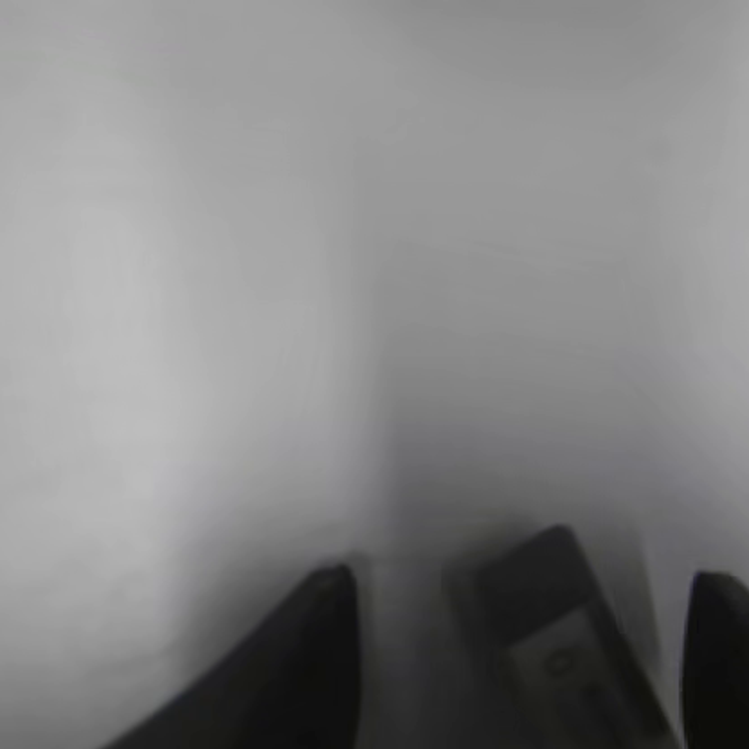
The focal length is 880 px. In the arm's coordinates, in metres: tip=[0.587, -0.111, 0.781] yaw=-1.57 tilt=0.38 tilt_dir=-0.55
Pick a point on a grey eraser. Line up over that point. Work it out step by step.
Grey eraser: at (578, 694)
Spot straight below the gripper: (519, 661)
Offset right in the picture ≈ 0.008 m
Offset up in the picture ≈ -0.004 m
Picture right, in the arm's axes = (cos(yaw), sin(yaw)) = (cos(-1.57), sin(-1.57)) = (0.001, -1.000)
Picture up, in the arm's axes = (-sin(yaw), cos(yaw)) = (1.000, 0.001)
Move = offset right × picture right + offset up × picture up = 0.008 × (0.001, -1.000) + (-0.004) × (1.000, 0.001) = (-0.004, -0.008) m
New position = tip + move = (0.587, -0.111) + (-0.004, -0.008) = (0.583, -0.119) m
Length of the move = √((-0.004)² + (-0.008)²) = 0.009 m
Already lined up (within 0.02 m)? 0.009 < 0.02, so yes
